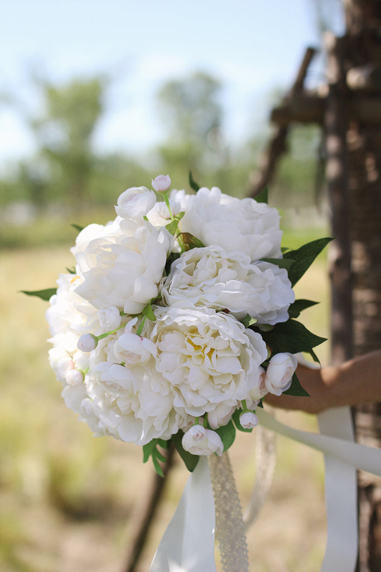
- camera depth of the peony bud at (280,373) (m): 0.54
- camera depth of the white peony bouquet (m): 0.51
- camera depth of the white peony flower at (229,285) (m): 0.54
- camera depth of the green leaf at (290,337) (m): 0.60
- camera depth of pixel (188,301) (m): 0.53
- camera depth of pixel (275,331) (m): 0.61
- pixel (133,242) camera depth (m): 0.55
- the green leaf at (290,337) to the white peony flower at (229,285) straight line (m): 0.10
